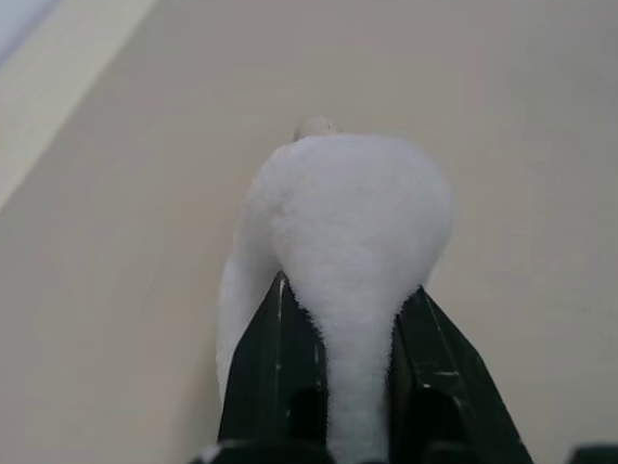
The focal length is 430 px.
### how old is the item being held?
Can't tell its age from a photo.

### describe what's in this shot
A soft, fuzzy white piece of material is bunched up between two dark gripper jaws, with a plain beige surface behind it.

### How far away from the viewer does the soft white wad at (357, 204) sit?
It's about 72 mm away.

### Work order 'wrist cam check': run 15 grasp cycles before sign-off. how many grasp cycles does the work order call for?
It calls for 15 grasp cycles.

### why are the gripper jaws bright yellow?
They're dark, not yellow.

